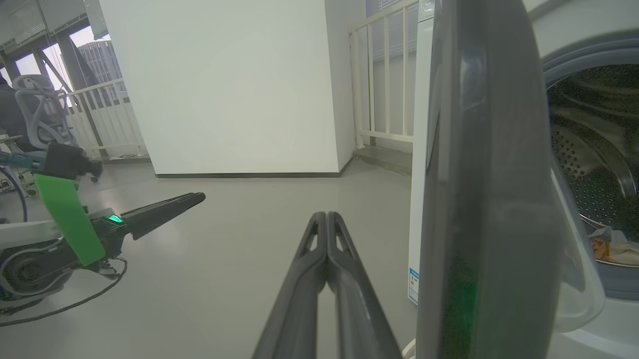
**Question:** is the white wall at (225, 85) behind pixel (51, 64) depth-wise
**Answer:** No

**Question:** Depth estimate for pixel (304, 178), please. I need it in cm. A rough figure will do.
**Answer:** 193

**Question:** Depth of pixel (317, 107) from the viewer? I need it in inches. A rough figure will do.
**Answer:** 67

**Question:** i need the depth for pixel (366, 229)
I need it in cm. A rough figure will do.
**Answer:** 111

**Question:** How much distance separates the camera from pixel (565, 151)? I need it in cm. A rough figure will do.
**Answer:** 54

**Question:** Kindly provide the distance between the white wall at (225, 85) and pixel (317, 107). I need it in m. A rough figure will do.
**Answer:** 0.72

